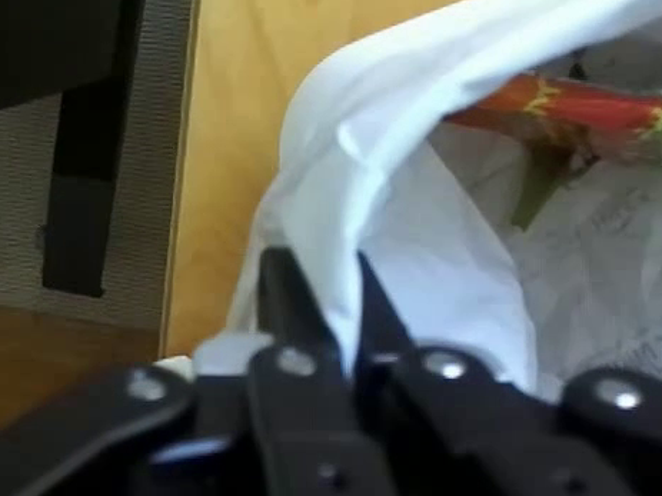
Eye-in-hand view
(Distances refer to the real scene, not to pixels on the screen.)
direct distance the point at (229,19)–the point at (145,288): 32 in
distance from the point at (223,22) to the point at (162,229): 30 in
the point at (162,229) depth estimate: 48 in
